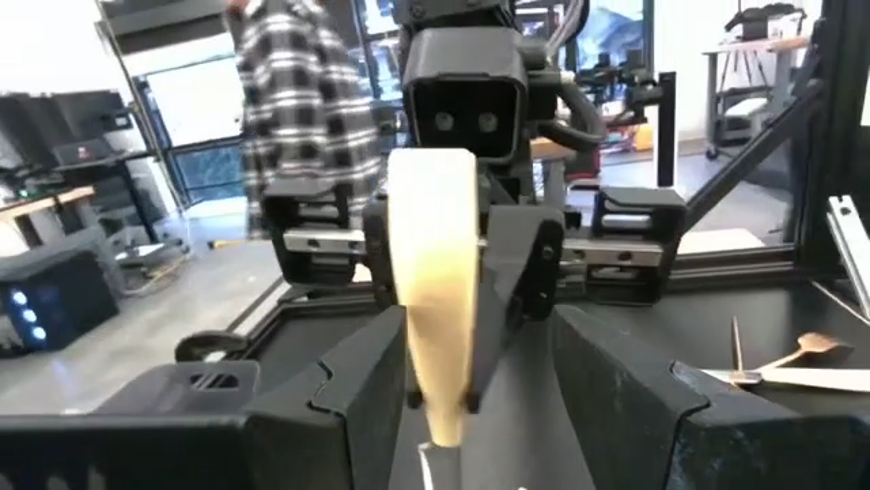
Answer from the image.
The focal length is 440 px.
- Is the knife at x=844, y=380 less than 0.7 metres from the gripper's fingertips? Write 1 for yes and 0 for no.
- 1
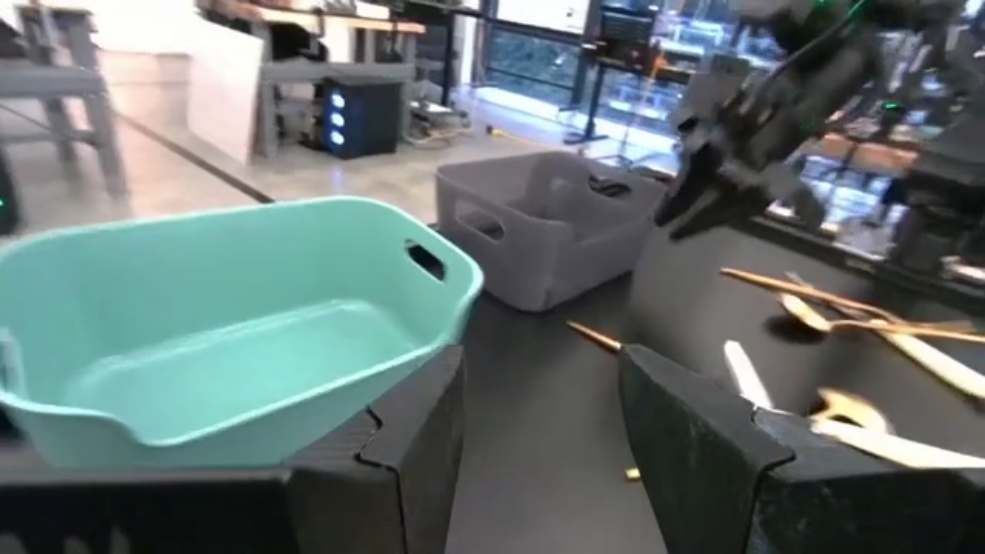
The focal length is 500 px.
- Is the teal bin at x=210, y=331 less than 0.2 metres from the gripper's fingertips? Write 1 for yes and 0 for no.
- 0
